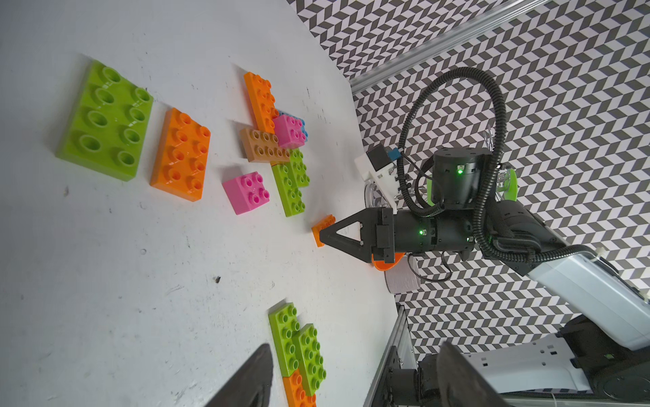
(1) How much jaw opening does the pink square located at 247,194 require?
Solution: About 36mm across.
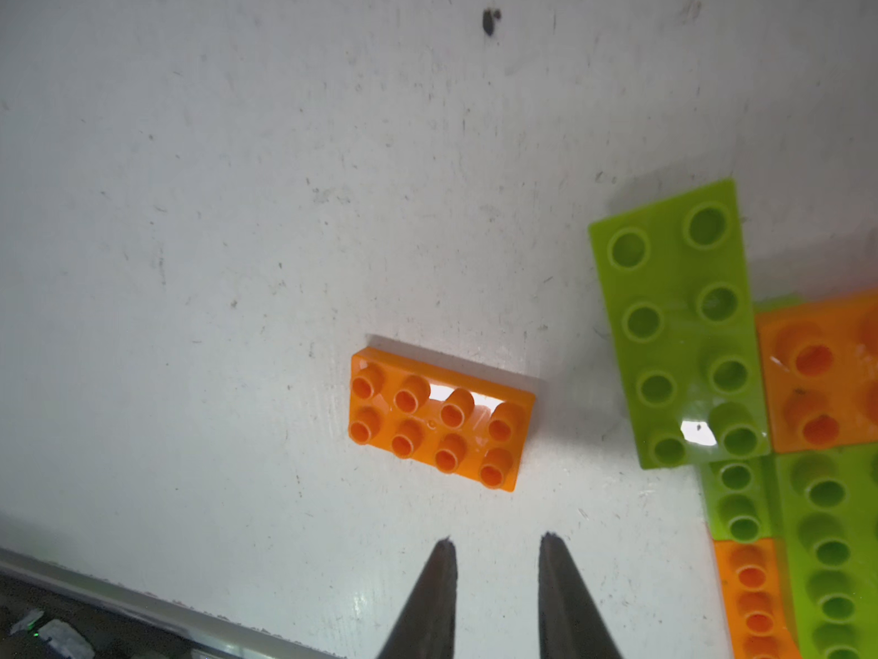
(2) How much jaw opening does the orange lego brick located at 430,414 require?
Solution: About 31mm across.
